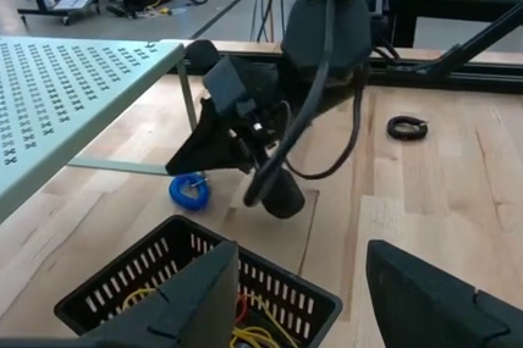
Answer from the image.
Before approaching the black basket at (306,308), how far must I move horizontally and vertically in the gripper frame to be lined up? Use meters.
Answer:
The gripper should go 0.014 meters right and 0.113 meters down.
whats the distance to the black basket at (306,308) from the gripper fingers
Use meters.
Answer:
Estimated at 0.169 meters.
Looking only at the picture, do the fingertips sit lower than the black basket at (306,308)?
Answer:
No.
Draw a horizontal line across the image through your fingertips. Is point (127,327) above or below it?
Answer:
Point (127,327) appears below the fingertips in the image.
